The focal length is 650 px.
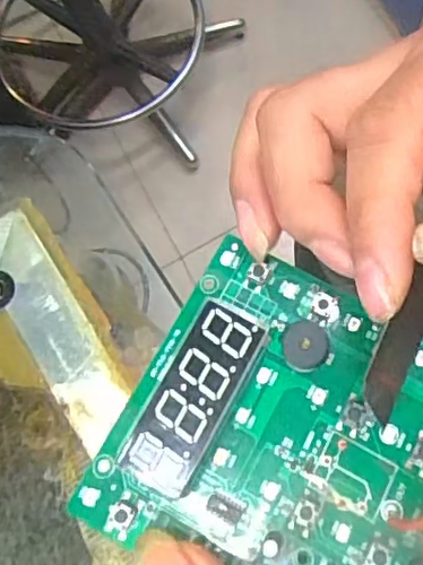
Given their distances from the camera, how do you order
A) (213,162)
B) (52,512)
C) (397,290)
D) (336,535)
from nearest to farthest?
(397,290), (336,535), (52,512), (213,162)

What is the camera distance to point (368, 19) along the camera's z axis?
1.244 meters

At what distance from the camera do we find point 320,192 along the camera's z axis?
17.4cm

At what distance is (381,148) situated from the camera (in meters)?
0.158

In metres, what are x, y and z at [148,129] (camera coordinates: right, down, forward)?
(-0.111, -0.277, 1.165)

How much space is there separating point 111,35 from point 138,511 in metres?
1.033

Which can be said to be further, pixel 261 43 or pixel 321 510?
pixel 261 43

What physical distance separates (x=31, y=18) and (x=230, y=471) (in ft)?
4.107

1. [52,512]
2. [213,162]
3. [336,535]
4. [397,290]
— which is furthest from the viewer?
[213,162]

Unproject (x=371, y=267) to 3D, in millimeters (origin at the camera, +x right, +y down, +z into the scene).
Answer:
(40, -4, 160)

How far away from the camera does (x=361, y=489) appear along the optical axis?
184 millimetres

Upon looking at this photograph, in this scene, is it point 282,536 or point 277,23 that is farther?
point 277,23

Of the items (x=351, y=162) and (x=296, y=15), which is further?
(x=296, y=15)

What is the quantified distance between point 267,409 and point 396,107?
9.2 cm

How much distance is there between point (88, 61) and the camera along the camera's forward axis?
1.170 metres

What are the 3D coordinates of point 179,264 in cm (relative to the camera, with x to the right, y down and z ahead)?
(-5.2, -3.3, 111.2)

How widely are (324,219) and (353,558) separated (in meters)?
0.090

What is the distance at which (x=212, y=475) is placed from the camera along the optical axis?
0.625 ft

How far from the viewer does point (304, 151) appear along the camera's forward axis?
177 mm

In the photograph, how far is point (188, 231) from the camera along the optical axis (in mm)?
1132

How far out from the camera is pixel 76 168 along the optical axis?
114.3cm

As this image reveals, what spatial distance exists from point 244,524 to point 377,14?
1265 mm
